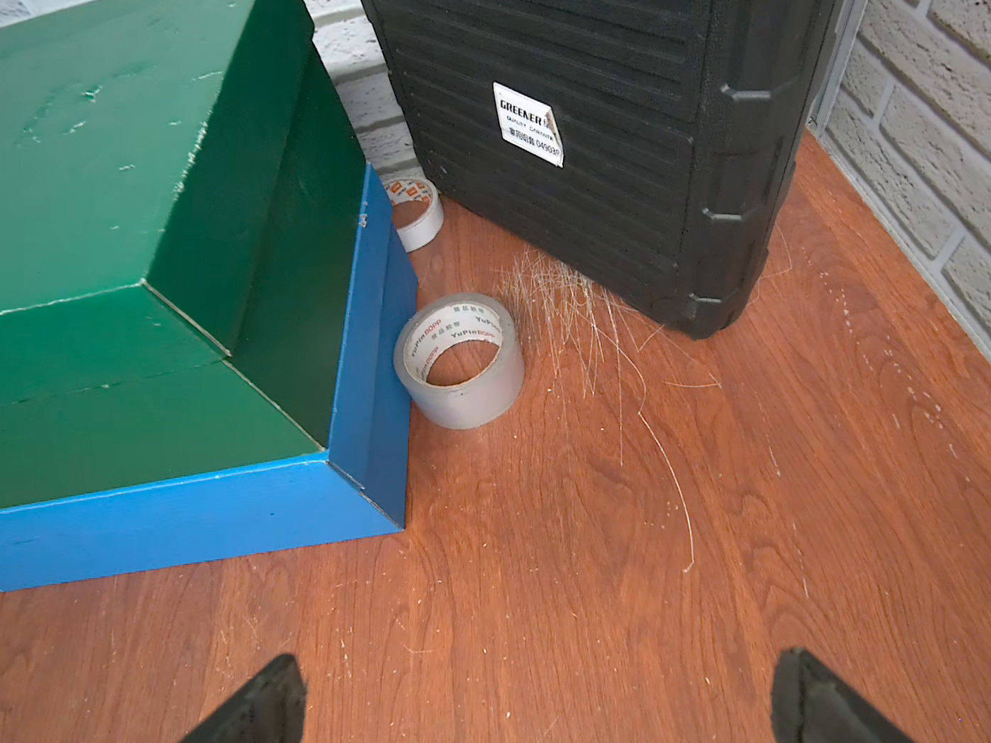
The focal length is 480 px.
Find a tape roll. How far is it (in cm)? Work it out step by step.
Pixel: (465, 318)
Opposite edges: (433, 303), (491, 419)
Size in the image = sqrt((491 - 433)**2 + (419 - 303)**2) = 130 px
Physical size ~ 10.4 cm
Distance = focal length * physical size / size in the image = 480 * 10.4 / 130 = 38.4 cm
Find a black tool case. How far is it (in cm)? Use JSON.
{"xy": [658, 91], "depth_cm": 25.4}
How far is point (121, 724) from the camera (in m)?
0.313
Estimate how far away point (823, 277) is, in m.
0.418
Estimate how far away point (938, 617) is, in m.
0.284
